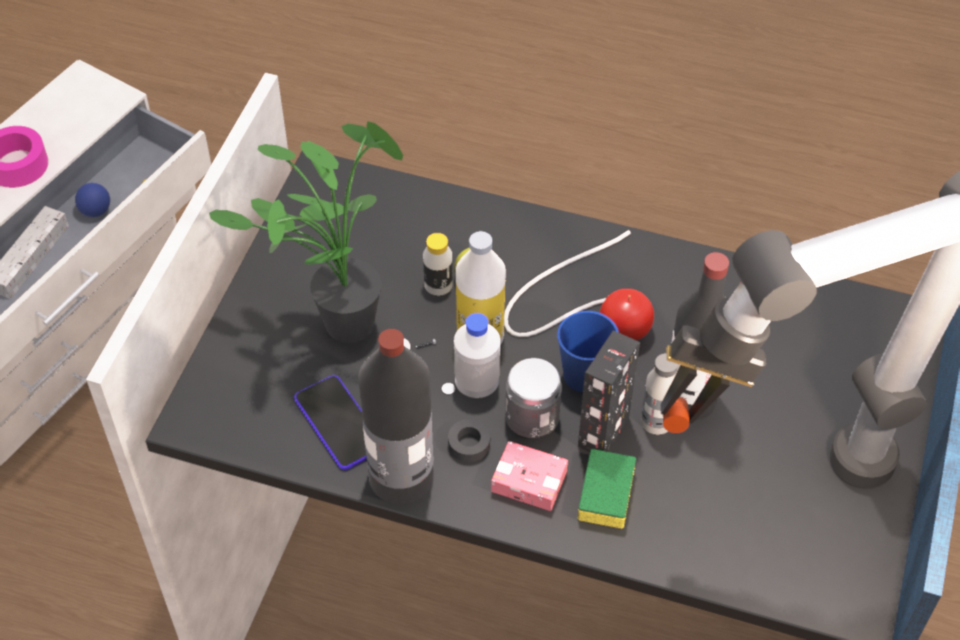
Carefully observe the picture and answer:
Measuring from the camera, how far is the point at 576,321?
2.114 metres

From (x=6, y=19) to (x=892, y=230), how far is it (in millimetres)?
2952

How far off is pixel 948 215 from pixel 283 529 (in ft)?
5.553

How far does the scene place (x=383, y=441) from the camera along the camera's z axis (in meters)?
1.911

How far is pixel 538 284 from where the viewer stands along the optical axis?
7.403 feet

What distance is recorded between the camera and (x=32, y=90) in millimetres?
3810

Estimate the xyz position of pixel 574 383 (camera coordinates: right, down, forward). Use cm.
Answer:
(13.2, 8.9, 212.5)

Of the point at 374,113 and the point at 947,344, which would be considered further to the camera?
the point at 374,113

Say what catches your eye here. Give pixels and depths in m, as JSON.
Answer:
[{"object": "bottle", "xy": [656, 394], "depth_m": 2.024}]

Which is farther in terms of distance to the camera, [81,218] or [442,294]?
[81,218]

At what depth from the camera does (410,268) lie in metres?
2.274

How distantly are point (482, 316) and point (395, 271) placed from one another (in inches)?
10.40

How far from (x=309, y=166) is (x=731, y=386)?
753mm

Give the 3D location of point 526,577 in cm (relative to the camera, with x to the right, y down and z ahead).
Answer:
(9.1, 50.7, 299.2)

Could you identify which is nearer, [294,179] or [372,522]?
[294,179]

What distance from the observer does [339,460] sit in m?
2.061

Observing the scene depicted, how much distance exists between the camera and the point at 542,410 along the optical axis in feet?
6.675

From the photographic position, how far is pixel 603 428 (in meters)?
2.017
